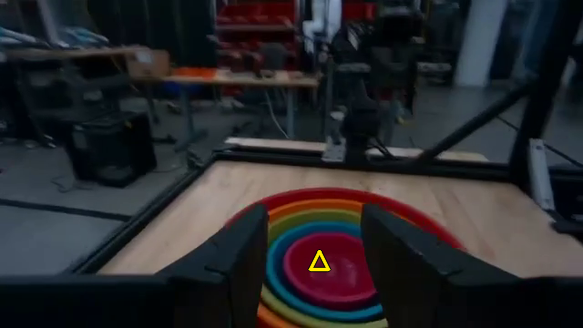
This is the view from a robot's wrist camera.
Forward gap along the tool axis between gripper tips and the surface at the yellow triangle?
approximately 8 inches
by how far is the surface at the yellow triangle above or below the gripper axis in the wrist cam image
down: 7 inches
